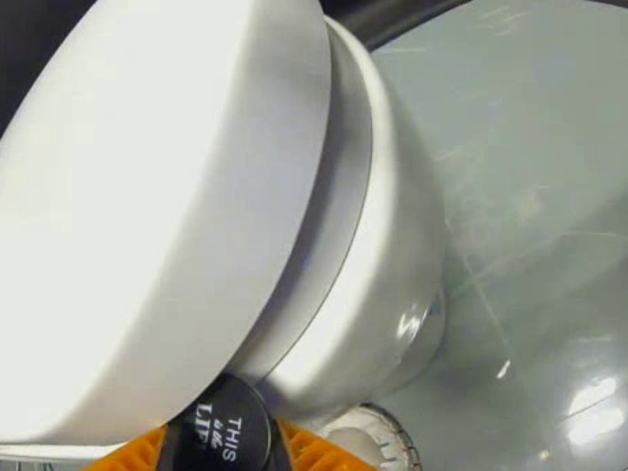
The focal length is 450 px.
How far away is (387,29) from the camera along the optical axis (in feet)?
1.848

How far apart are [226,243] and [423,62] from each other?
1.629 feet

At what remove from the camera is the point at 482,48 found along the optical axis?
46.3 centimetres

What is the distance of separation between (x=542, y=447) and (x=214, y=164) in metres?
0.369

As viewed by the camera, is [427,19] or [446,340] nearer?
[446,340]

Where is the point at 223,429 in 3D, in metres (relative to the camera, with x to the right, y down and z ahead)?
(-0.024, 0.064, 0.117)

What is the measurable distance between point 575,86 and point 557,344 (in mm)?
289

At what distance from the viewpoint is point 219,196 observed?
95 mm

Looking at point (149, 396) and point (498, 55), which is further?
point (498, 55)

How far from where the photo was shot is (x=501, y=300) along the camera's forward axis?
37.5 centimetres

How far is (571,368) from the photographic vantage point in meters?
0.317

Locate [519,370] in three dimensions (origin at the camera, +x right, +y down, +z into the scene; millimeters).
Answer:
(182, 128, 342)

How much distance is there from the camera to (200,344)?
0.357 ft

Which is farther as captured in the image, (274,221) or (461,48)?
(461,48)

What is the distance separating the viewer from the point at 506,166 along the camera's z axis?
0.411 m

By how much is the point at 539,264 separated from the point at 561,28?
12.54 inches

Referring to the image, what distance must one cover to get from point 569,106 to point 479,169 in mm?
130

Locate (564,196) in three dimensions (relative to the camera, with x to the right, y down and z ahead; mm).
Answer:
(236, -40, 370)

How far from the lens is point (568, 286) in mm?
346

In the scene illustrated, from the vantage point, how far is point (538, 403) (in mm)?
319

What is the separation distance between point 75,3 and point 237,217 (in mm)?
581

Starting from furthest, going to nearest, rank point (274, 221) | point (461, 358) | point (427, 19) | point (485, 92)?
point (427, 19)
point (485, 92)
point (461, 358)
point (274, 221)

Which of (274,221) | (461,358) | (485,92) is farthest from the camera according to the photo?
(485,92)
